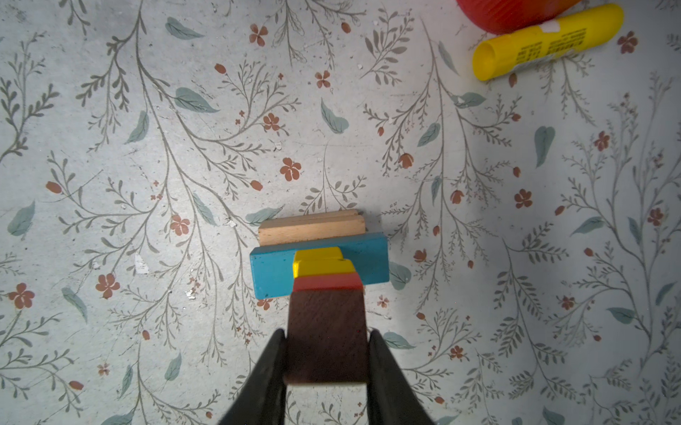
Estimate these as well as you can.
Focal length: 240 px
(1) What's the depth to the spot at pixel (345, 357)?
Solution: 8.5 cm.
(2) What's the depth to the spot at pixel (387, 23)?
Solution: 18.0 cm.
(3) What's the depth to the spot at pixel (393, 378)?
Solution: 7.0 cm.
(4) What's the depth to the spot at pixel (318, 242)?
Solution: 16.2 cm.
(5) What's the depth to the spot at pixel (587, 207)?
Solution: 21.2 cm.
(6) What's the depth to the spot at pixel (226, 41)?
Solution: 17.3 cm.
